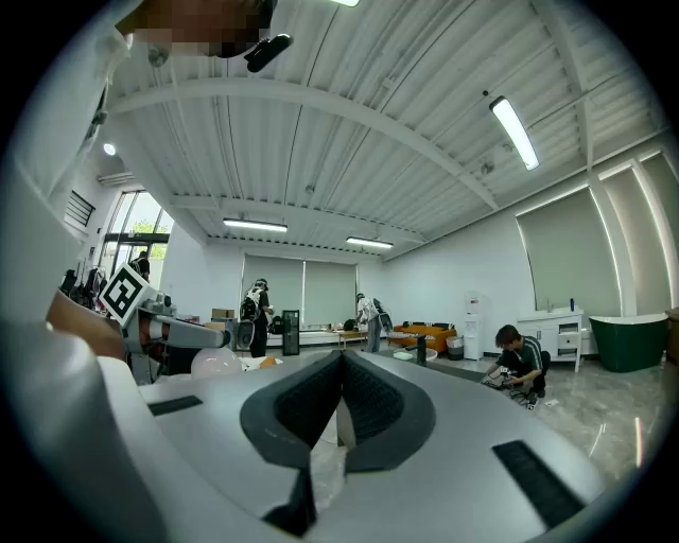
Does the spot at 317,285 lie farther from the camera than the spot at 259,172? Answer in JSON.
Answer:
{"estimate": true}
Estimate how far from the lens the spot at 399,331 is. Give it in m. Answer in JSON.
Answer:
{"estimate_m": 4.31}
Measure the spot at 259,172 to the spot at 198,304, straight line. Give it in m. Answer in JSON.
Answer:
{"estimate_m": 3.91}
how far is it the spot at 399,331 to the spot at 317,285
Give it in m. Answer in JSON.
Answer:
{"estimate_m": 2.79}
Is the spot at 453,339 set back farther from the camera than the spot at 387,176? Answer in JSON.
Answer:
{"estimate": true}
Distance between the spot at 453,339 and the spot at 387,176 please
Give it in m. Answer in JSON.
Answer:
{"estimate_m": 3.13}
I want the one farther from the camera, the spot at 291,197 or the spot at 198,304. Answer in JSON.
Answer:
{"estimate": "spot at 198,304"}
